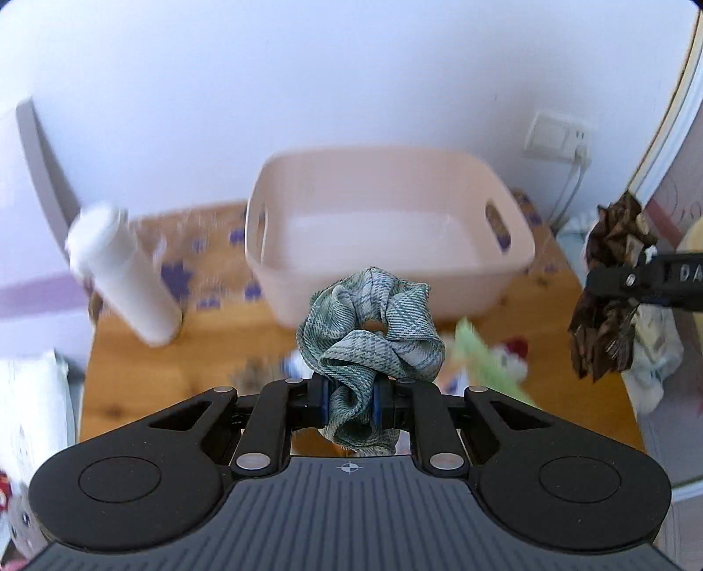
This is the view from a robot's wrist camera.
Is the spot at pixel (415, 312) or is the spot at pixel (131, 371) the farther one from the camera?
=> spot at pixel (131, 371)
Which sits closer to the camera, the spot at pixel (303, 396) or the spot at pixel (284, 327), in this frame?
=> spot at pixel (303, 396)
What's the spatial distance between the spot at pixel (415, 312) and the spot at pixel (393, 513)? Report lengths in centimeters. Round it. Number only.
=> 8
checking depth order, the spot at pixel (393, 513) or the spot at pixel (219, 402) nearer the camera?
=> spot at pixel (393, 513)
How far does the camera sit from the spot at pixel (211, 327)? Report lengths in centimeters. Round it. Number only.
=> 38
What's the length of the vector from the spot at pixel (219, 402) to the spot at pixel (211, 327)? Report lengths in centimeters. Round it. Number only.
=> 33
